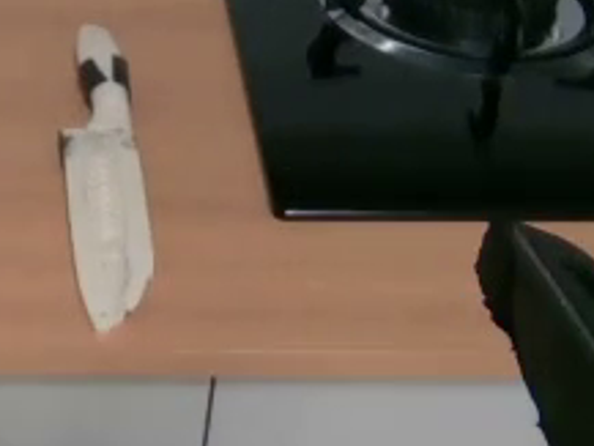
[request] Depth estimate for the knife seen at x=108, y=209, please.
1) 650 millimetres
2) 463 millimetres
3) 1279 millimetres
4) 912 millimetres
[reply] 2)
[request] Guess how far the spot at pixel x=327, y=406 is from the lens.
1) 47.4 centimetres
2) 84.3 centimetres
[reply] 1)
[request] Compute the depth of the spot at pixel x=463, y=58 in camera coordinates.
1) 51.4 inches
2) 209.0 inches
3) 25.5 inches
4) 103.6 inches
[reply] 3)
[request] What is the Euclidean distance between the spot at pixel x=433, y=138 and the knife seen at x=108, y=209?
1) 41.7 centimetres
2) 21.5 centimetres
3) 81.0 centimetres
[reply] 2)
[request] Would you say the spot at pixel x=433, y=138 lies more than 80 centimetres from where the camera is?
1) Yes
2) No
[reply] 2)
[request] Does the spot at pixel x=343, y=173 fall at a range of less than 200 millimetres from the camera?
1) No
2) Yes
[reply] 1)
